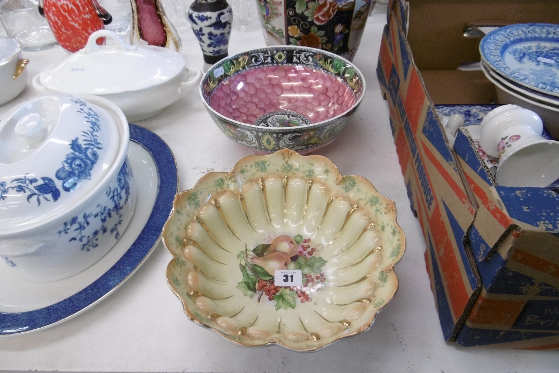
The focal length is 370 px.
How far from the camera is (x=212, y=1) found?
67 centimetres

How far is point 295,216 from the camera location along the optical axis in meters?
0.52

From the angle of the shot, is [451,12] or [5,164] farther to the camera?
[451,12]

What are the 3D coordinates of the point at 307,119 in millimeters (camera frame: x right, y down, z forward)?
(48, -115, 637)

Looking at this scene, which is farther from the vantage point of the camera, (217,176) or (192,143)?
(192,143)

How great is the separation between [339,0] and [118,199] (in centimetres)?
48

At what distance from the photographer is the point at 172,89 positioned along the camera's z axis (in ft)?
2.09

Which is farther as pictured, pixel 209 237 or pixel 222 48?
pixel 222 48

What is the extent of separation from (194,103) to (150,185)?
257 millimetres

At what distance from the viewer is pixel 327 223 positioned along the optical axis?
1.64 feet

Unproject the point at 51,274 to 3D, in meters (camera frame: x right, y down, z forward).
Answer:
(-0.27, 0.10, 0.43)

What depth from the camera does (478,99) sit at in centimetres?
69

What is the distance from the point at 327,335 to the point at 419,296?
14 cm

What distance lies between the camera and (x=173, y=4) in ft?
3.40

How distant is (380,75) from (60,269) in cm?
64

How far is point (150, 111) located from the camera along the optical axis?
2.18 ft

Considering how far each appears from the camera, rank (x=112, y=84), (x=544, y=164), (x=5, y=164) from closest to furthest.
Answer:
(x=5, y=164)
(x=544, y=164)
(x=112, y=84)

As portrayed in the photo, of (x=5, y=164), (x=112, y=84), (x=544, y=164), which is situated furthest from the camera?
(x=112, y=84)

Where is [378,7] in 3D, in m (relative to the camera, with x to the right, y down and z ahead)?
(0.28, -0.51, 1.05)

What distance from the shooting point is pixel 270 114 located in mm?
650

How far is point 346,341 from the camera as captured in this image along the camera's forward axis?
0.40m

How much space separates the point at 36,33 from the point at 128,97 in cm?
62

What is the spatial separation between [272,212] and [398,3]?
40cm
